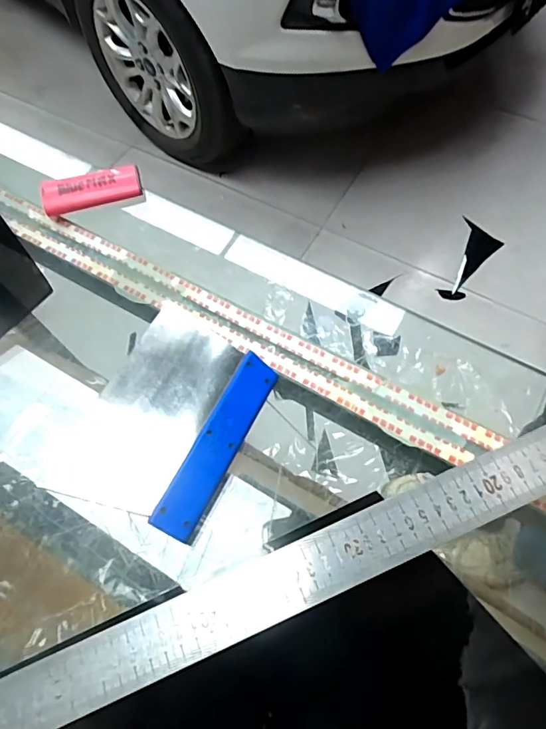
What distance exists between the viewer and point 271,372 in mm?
362

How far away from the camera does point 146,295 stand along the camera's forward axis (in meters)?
0.413

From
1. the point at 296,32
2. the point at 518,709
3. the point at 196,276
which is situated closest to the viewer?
the point at 518,709

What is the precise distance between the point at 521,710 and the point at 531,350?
950mm

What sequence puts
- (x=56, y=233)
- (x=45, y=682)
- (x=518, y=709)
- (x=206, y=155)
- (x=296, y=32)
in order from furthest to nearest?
(x=206, y=155), (x=296, y=32), (x=518, y=709), (x=56, y=233), (x=45, y=682)

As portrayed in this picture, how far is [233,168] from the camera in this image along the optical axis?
1.610m

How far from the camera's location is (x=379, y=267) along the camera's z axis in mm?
1498

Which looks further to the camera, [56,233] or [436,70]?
[436,70]

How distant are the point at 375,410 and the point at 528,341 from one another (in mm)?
1139

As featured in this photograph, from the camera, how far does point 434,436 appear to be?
0.351 meters

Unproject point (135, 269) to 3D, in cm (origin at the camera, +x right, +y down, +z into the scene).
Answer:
(-12.2, -8.4, 42.6)

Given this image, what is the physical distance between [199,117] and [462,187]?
0.903 m

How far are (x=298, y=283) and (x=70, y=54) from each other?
5.729 ft

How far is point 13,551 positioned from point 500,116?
208.8 centimetres

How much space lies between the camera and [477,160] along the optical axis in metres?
1.687

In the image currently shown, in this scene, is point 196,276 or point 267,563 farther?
point 196,276

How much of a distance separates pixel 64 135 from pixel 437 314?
52.16 inches

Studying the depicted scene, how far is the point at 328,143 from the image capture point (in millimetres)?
1462

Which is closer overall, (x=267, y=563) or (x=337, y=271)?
(x=267, y=563)

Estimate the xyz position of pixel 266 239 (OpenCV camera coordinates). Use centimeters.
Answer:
(-1.9, -38.3, 146.4)

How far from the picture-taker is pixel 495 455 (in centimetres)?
32.0

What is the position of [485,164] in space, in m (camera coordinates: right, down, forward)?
(0.744, -0.700, 1.679)

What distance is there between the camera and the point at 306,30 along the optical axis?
1.129 metres
